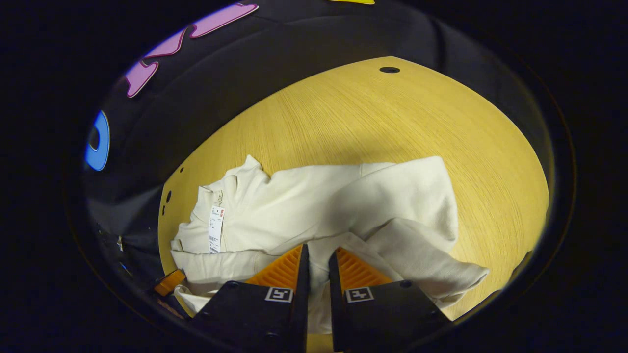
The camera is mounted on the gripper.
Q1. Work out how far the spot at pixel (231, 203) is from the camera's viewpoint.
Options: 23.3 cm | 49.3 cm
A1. 23.3 cm

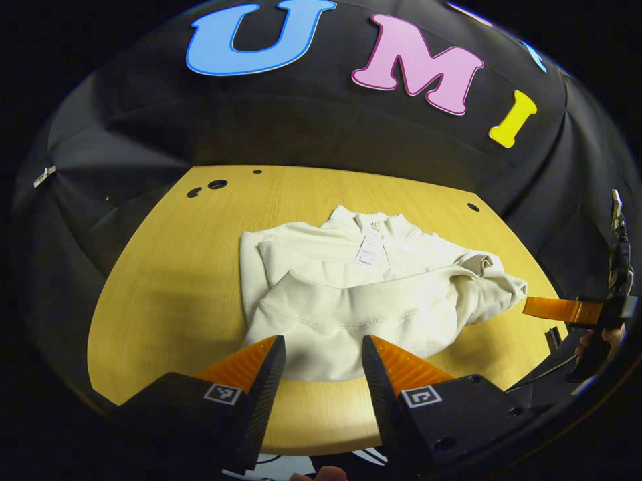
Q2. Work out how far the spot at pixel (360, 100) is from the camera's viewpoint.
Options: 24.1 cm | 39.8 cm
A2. 39.8 cm

